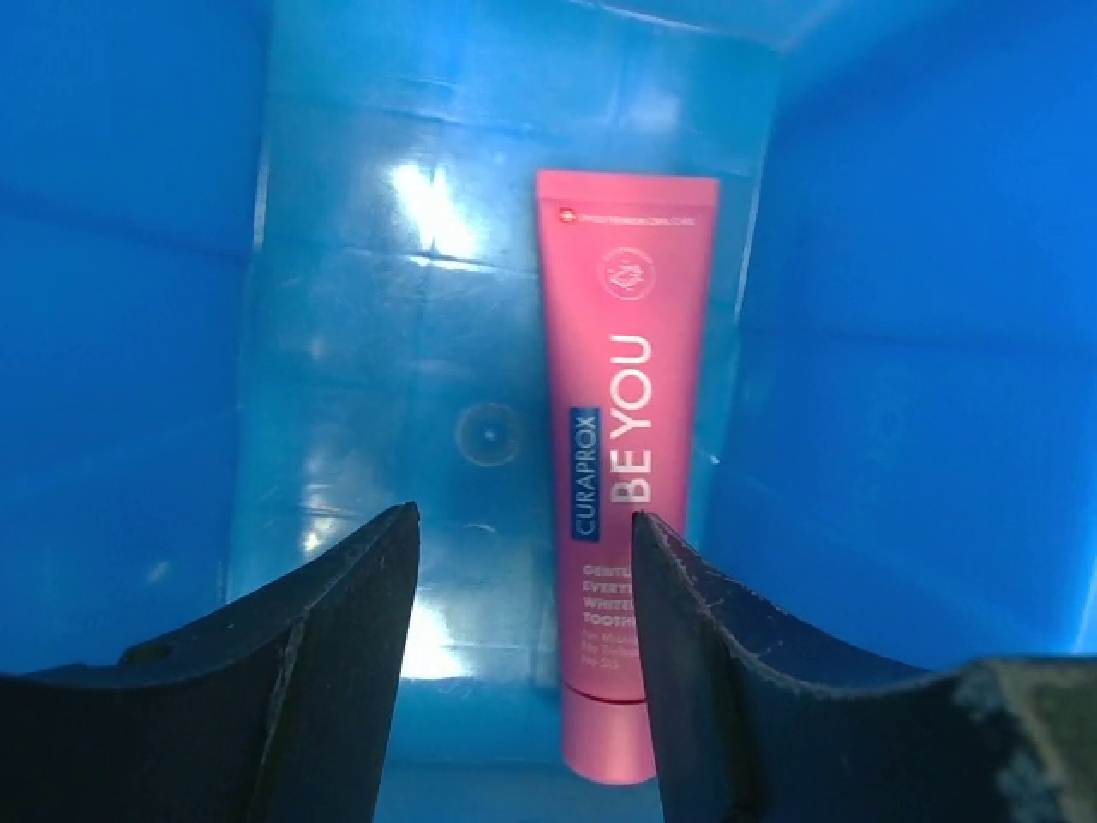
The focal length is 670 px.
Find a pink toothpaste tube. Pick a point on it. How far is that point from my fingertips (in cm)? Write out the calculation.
Where the fingertips would meet: at (522, 527), depth ~ 14.8 cm
Pink toothpaste tube: at (626, 239), depth ~ 16.2 cm
Ahead = object depth - fingertip depth = 16.2 - 14.8 = 1.4 cm
Right of the fingertips ~ 2.4 cm
Down from the fingertips ~ -6.7 cm
Straight-line distance = sqrt(ahead**2 + right**2 + down**2) = sqrt(1.4**2 + 2.4**2 + (-6.7)**2) = 7.3 cm
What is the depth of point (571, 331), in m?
0.16
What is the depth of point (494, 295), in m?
0.17
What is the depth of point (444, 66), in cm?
16.2
